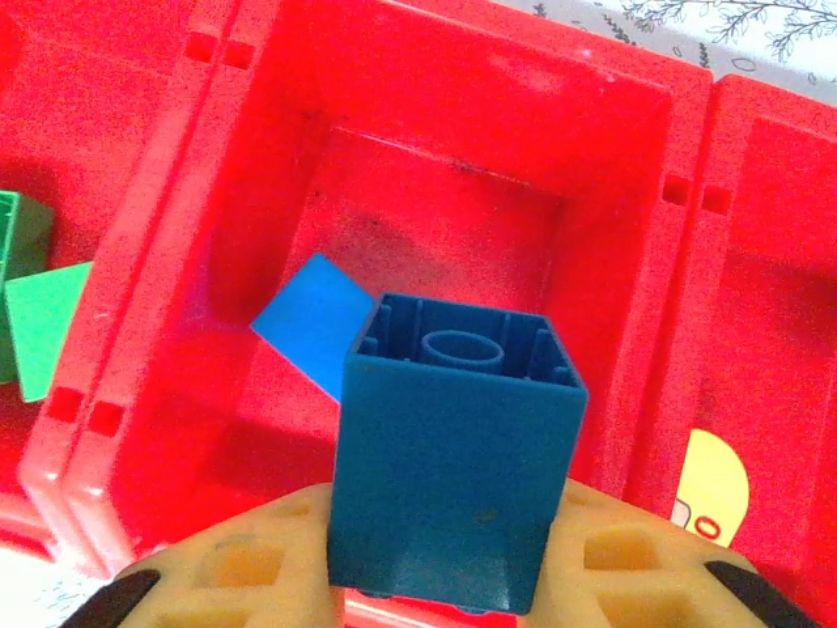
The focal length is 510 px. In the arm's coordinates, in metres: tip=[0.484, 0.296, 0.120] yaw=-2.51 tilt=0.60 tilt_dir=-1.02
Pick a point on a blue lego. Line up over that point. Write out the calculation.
Blue lego: at (463, 406)
Spot straight below the gripper: (428, 508)
Gap right in the picture ≈ 0.004 m
Gap up in the picture ≈ 0.018 m
Picture right, in the arm's axes = (cos(yaw), sin(yaw)) = (cos(-2.51), sin(-2.51)) = (-0.807, -0.590)
Picture up, in the arm's axes = (-sin(yaw), cos(yaw)) = (0.590, -0.807)
Move = gap right × picture right + gap up × picture up = 0.004 × (-0.807, -0.590) + 0.018 × (0.590, -0.807) = (0.007, -0.017) m
Goal = tip + move = (0.484, 0.296) + (0.007, -0.017) = (0.491, 0.279) m
Length of the move = √(0.007² + (-0.017)²) = 0.018 m
Lined up before moving (within 0.02 m)? 0.018 < 0.02, so yes
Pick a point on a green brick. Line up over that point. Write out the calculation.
Green brick: at (42, 301)
Spot straight below the gripper: (428, 508)
Gap right in the picture ≈ -0.114 m
Gap up in the picture ≈ 0.051 m
Picture right, in the arm's axes = (cos(yaw), sin(yaw)) = (cos(-2.51), sin(-2.51)) = (-0.807, -0.590)
Picture up, in the arm's axes = (-sin(yaw), cos(yaw)) = (0.590, -0.807)
Move = gap right × picture right + gap up × picture up = -0.114 × (-0.807, -0.590) + 0.051 × (0.590, -0.807) = (0.122, 0.026) m
Goal = tip + move = (0.484, 0.296) + (0.122, 0.026) = (0.606, 0.322) m
Length of the move = √(0.122² + 0.026²) = 0.125 m
Lined up before moving (within 0.02 m)? 0.125 ≥ 0.02, so no
